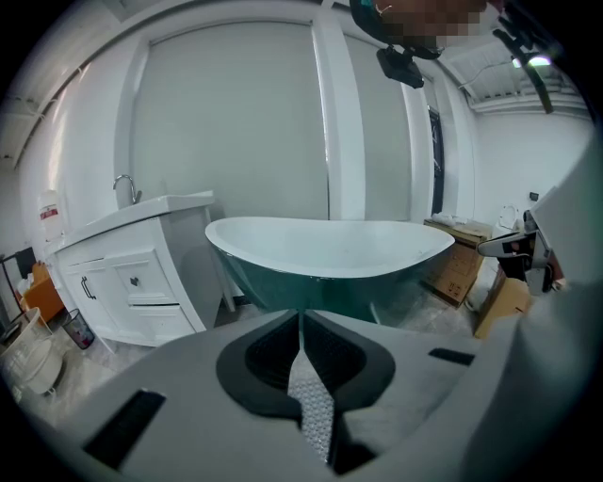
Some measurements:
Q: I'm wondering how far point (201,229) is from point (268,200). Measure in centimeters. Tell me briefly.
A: Around 48.6 cm, point to point.
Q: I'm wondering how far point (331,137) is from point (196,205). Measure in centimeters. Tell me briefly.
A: Around 97.1 cm, point to point.
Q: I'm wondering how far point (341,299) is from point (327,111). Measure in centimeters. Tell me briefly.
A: Around 123.5 cm, point to point.
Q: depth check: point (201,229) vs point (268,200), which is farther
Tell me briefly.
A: It would be point (268,200).
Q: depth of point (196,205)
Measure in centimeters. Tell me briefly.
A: Close to 51.9 cm.
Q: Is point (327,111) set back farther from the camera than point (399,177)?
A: no
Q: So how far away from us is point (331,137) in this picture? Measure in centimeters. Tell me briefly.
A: That's 89.5 cm.
